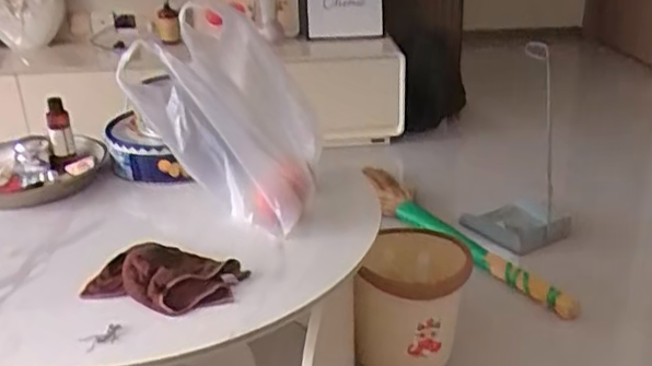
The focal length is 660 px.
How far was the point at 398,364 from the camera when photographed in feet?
4.28

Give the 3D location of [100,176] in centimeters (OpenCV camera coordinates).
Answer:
(-43.7, -1.3, 131.3)

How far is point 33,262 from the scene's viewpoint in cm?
102.2

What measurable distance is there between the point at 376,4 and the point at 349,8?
0.499ft

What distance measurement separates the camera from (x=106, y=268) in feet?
3.17

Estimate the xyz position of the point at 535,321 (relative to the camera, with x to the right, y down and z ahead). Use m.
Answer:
(0.493, 0.327, 1.546)

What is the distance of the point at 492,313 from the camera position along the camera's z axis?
4.959 feet

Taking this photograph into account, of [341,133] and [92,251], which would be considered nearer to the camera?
[92,251]

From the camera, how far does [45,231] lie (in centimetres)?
110.2

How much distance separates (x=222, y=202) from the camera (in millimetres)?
1069

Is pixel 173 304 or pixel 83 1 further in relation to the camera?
pixel 83 1

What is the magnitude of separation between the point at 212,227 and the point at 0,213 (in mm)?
370

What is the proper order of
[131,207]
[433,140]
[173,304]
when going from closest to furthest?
[173,304] < [131,207] < [433,140]

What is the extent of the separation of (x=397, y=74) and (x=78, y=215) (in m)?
1.42

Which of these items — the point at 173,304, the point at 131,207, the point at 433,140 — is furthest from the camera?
the point at 433,140

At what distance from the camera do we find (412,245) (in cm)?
135.7

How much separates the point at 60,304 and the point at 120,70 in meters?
0.36

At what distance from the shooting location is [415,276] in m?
1.30

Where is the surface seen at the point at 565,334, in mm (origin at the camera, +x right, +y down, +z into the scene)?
(560, 356, 1538)

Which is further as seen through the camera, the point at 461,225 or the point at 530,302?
the point at 461,225

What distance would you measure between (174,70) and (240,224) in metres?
0.27

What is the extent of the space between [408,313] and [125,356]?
58.6 cm

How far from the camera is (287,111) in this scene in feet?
3.76
